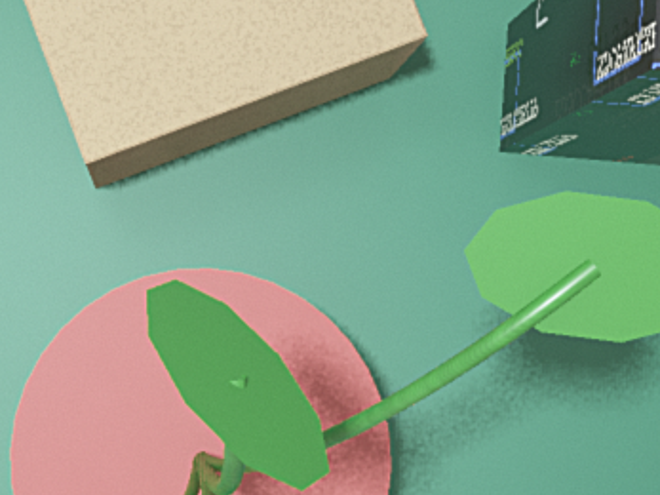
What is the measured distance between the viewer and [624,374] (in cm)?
63.7

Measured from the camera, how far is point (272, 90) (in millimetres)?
537

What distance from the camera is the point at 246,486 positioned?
0.506m

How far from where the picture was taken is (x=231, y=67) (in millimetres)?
536

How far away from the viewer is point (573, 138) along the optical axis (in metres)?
0.585

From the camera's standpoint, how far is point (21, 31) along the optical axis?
2.028 feet

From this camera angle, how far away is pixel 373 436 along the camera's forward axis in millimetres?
512

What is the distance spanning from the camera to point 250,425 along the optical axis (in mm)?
237

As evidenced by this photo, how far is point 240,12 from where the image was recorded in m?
0.537
